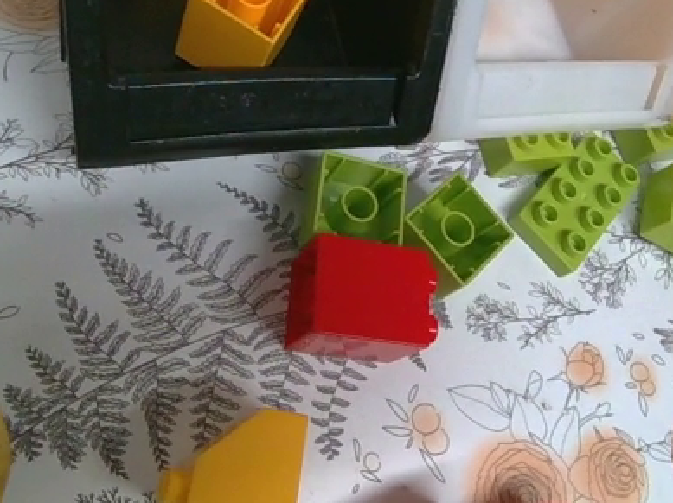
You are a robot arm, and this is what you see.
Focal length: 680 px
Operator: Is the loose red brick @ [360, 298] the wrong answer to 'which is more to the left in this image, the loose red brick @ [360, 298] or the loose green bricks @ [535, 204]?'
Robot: No.
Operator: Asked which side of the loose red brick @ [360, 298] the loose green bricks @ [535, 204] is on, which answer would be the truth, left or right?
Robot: Right.
